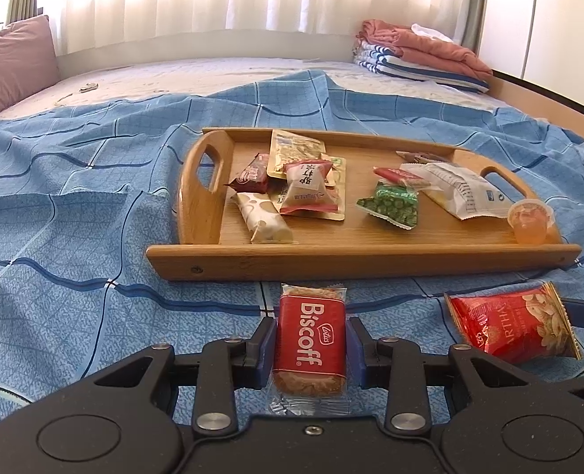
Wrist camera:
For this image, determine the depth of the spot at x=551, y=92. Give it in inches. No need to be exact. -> 36 in from the camera.
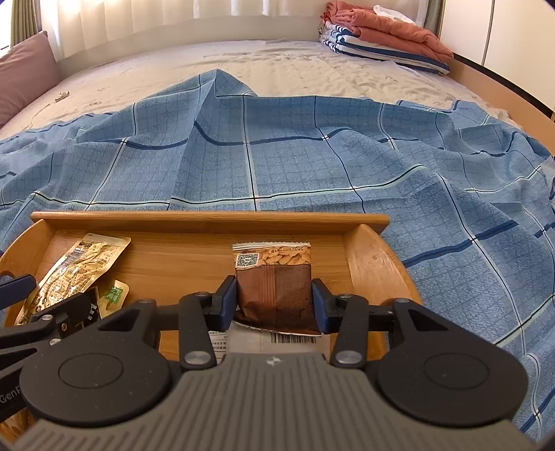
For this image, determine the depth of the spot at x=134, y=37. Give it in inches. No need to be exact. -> 38 in from the camera.
